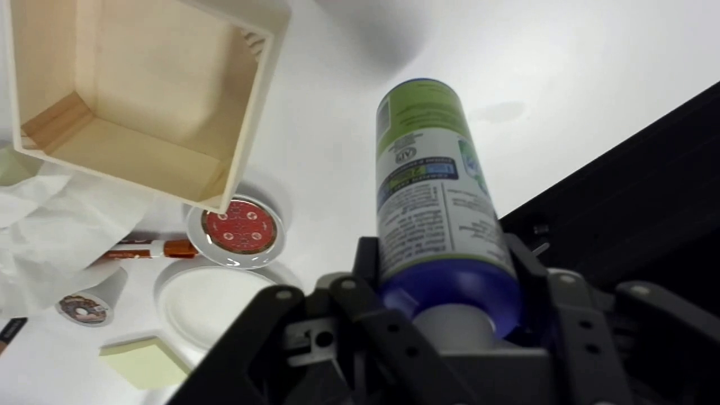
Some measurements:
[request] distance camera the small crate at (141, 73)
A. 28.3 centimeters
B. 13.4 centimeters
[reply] A. 28.3 centimeters
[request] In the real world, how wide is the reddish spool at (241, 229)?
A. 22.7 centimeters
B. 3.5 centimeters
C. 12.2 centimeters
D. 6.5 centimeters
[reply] D. 6.5 centimeters
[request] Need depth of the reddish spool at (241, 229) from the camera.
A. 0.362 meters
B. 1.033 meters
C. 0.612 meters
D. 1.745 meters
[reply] A. 0.362 meters
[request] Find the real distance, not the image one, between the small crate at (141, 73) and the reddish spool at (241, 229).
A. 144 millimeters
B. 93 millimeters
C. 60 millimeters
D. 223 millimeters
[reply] A. 144 millimeters
